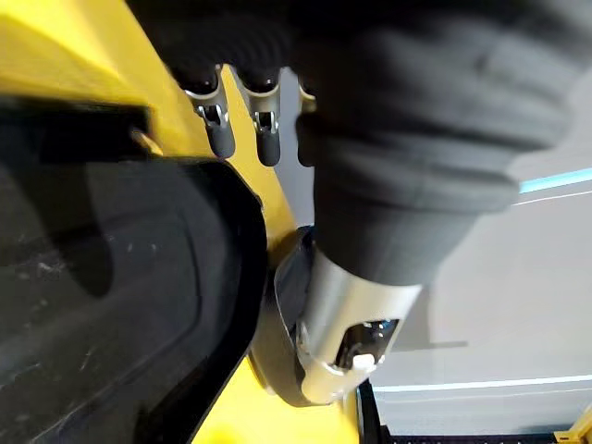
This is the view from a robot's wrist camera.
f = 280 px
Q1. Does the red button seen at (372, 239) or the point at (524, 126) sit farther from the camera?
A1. not in view

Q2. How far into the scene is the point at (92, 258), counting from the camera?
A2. approx. 0.159 metres

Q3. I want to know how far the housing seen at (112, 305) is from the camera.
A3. approx. 0.165 metres

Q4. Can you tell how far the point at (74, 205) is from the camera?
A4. approx. 0.153 metres

